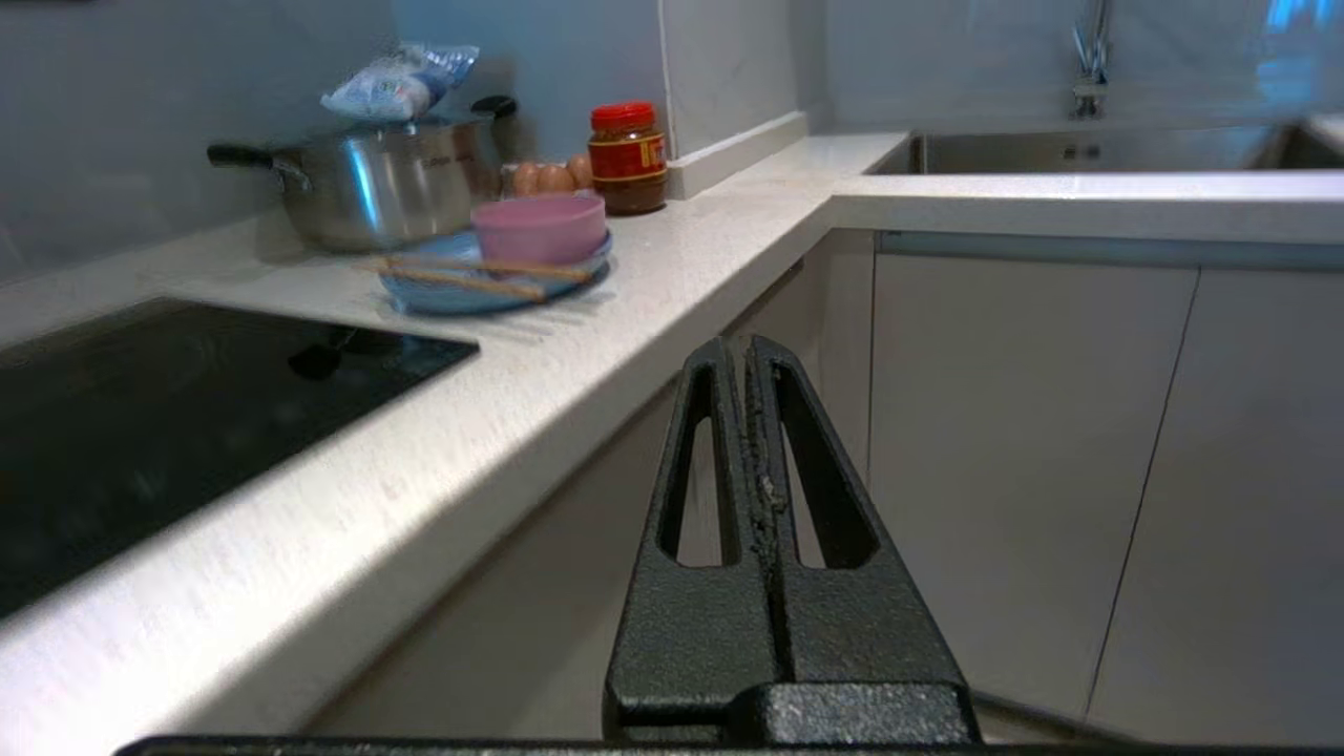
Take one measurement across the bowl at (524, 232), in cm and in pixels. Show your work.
Actual size ≈ 10.9 cm
Edges: (476, 235), (606, 228)
Apparent size = √((606 − 476)² + (235 − 228)²) = 130 px
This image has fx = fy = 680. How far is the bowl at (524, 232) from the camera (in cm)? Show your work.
Distance from the camera = focal length × actual size / apparent size = 680 × 10.9 / 130 = 57.0 cm
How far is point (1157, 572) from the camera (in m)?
0.817
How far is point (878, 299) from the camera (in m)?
0.800
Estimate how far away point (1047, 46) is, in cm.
108.6
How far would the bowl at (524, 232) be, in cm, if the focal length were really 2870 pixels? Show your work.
Distance from the camera = focal length × actual size / apparent size = 2870 × 10.9 / 130 = 240.6 cm
